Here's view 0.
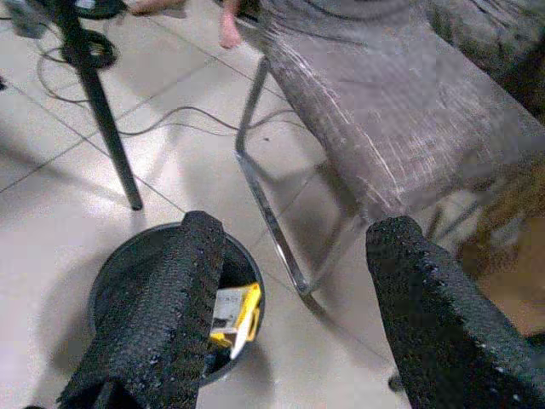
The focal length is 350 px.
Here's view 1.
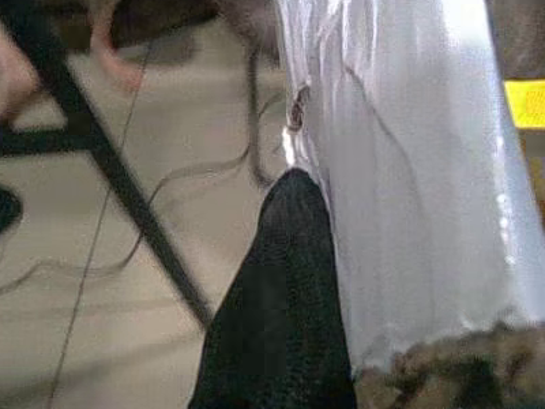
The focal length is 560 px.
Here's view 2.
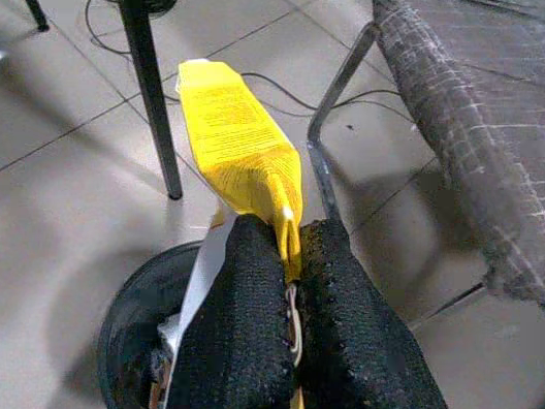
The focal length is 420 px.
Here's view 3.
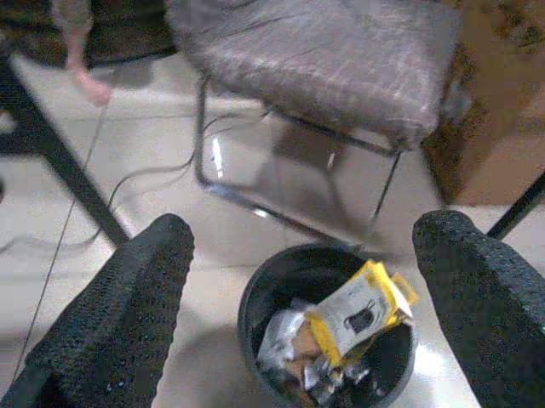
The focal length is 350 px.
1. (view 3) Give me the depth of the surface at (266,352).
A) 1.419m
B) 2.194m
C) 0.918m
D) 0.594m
D) 0.594m
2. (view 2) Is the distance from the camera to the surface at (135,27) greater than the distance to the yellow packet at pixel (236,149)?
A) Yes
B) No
A) Yes
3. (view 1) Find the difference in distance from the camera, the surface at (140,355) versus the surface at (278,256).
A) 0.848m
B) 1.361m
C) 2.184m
A) 0.848m
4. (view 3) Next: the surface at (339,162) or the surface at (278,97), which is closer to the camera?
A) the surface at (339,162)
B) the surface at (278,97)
B) the surface at (278,97)
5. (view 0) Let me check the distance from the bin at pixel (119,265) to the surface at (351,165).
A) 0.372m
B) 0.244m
A) 0.372m
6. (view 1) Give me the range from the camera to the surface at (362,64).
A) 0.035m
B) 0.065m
B) 0.065m
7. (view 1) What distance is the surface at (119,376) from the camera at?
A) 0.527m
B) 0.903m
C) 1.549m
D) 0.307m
B) 0.903m
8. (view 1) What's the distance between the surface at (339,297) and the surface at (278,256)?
0.009m
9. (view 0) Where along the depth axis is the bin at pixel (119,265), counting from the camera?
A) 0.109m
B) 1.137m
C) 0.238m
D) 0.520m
D) 0.520m
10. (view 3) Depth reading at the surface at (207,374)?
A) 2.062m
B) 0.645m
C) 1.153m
B) 0.645m
